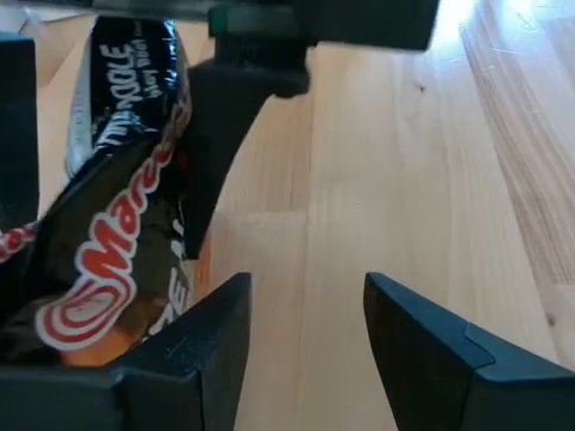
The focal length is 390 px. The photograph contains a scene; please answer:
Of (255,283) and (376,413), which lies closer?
(376,413)

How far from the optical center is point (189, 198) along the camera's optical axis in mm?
125

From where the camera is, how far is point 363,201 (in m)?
0.20

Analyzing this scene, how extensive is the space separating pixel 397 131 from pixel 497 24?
0.389 feet

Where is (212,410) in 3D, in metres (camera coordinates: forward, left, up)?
(0.065, 0.013, -0.033)

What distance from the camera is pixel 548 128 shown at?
8.20 inches

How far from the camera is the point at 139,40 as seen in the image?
11.2 cm

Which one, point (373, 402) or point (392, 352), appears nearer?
point (392, 352)

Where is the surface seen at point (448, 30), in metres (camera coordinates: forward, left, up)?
(0.273, -0.111, 0.128)

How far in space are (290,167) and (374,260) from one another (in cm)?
7.6

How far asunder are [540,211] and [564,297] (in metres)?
0.04

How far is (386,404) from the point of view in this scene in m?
0.15

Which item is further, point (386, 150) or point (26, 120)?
point (386, 150)

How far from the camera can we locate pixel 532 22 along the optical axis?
260 mm

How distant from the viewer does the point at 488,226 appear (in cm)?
18.1

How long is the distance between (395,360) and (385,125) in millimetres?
172

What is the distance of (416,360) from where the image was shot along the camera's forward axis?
0.08m

